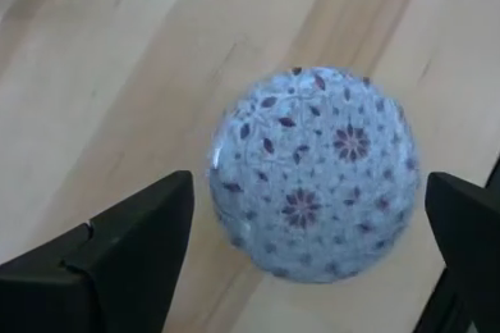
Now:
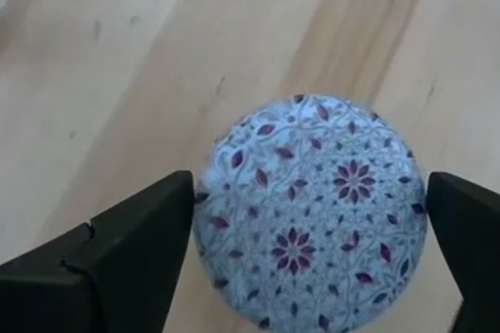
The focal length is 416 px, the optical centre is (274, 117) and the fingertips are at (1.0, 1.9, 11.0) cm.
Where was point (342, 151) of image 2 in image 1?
[339, 117]
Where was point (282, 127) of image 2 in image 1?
[283, 99]
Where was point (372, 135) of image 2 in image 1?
[366, 100]
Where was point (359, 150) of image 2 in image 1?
[355, 115]
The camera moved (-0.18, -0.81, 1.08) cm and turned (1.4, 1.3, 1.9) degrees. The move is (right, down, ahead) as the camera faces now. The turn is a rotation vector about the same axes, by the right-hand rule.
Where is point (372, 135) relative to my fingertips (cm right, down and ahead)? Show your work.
Match in image 1: (366, 100)
Lens distortion: small
Corrected for the turn = (366, 100) rotated by (-1.4, -1.3, -1.9) degrees = (356, 107)
Disparity in y = 107 − 135 = -28 px
Pixels from centre = 107 − 117 = -10 px
Depth = (focal length × move down − pixels from centre × move ahead) ÷ disparity = (416 × (-0.81) − (-10) × 1.08) ÷ (-28) = (-336.96 − (-10.8)) ÷ (-28) = -326.16 ÷ (-28) = 11.6 cm
Right of the camera = (x − centre x) × depth ÷ focal length = (372 − 274) × 11.6 ÷ 416 = 2.7 cm
Down from the camera = (y − centre y) × depth ÷ focal length = (135 − 117) × 11.6 ÷ 416 = 0.5 cm
Offset = (right, down, depth) − fingertips = (2.7, 0.5, 11.6) − (1.0, 1.9, 11.0) = (1.7, -1.4, 0.6) cm
Between the fingers? maybe
